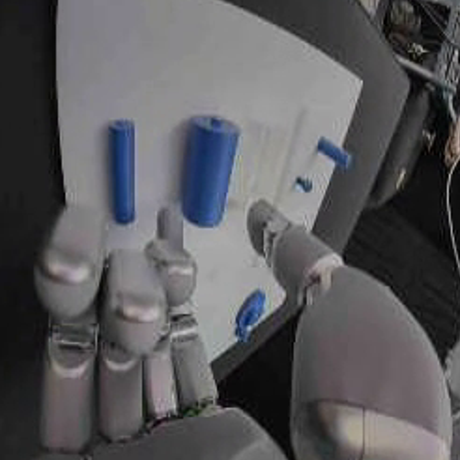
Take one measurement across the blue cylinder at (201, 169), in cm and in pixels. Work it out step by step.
Real size ≈ 3.3 cm
Opposite edges: (183, 166), (229, 175)
Size in pixels = √((229 - 183)² + (175 - 166)²) = 47 px
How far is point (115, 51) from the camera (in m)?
0.106
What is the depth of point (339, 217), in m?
0.548
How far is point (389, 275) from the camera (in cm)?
151.2
